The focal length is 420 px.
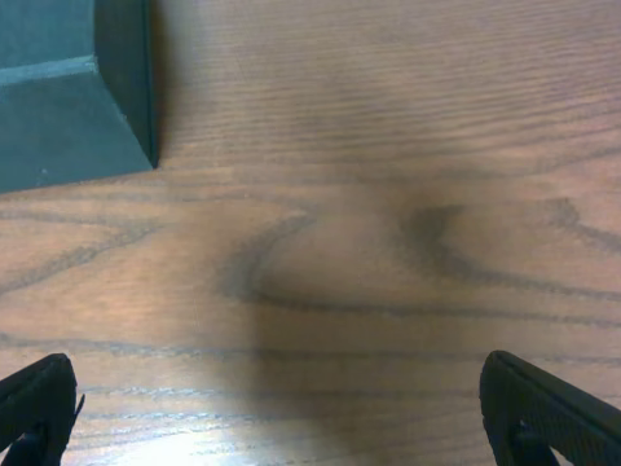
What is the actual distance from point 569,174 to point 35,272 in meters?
0.285

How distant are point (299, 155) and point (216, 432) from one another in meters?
0.145

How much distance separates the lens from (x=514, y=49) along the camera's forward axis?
26.5 centimetres

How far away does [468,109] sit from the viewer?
24.8 centimetres

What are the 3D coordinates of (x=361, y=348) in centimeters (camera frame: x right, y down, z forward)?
(2.3, 5.4, 19.8)

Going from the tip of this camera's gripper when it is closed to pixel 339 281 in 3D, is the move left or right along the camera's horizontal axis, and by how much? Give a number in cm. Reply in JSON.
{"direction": "right", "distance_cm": 2.3}

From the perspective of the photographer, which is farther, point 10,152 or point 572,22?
point 572,22

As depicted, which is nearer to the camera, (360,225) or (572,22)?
(360,225)

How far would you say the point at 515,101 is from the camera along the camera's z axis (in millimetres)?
251

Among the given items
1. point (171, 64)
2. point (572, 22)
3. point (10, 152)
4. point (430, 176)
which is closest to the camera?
point (10, 152)

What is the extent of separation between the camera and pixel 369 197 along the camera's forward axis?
0.226 m

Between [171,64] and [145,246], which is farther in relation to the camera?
[171,64]

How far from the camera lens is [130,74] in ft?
0.661

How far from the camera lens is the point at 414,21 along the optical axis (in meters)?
0.270

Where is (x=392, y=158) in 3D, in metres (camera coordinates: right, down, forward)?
(0.044, -0.041, 0.235)

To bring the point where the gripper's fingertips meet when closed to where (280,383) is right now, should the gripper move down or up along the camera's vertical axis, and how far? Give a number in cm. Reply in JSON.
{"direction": "down", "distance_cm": 3.4}

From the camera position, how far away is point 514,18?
0.274 m

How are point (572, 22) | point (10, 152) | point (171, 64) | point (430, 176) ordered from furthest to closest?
point (572, 22) → point (171, 64) → point (430, 176) → point (10, 152)

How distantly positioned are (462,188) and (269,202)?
4.03 inches

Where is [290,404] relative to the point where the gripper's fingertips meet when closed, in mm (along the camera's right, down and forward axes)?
(0, 42, 93)

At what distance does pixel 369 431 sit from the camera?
7.31 inches

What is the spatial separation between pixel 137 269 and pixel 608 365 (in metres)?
0.225

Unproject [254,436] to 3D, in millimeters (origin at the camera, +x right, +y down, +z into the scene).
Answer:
(-25, 89, 182)

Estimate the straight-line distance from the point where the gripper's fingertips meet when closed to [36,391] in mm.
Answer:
49

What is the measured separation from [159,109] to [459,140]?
0.566ft

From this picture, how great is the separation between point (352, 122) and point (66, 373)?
0.195m

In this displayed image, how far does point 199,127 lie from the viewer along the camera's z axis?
23.7 cm
